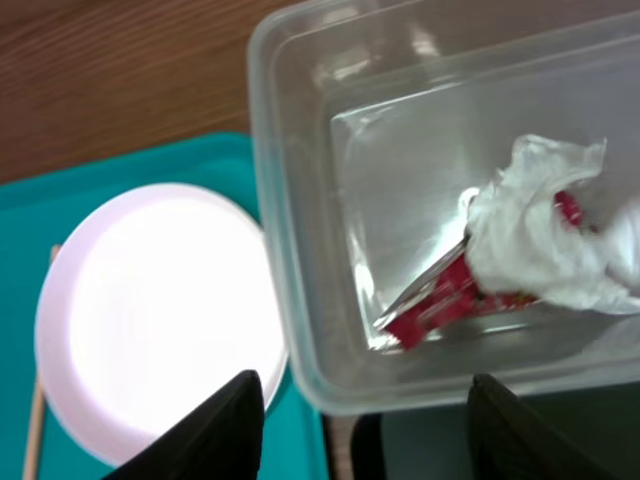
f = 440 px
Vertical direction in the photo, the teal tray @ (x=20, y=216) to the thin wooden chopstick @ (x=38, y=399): down.
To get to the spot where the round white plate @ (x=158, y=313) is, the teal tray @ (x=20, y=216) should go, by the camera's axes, 129 millimetres to the right, 69 millimetres down and 41 millimetres back.
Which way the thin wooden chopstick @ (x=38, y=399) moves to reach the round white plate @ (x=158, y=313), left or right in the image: right.
